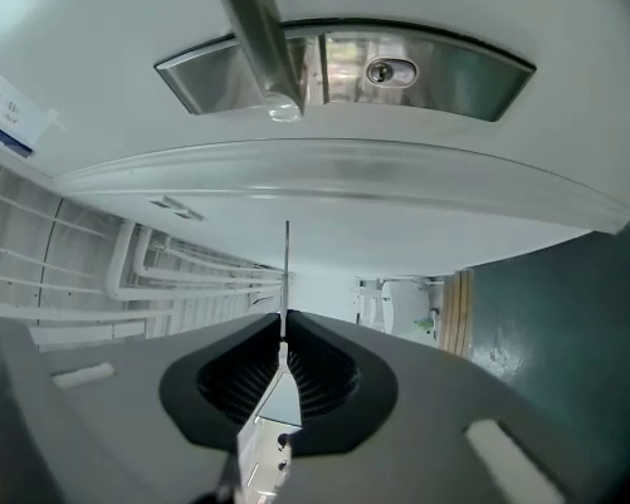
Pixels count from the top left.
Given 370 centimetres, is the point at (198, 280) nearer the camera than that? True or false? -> true
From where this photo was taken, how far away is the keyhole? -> 10.7 centimetres
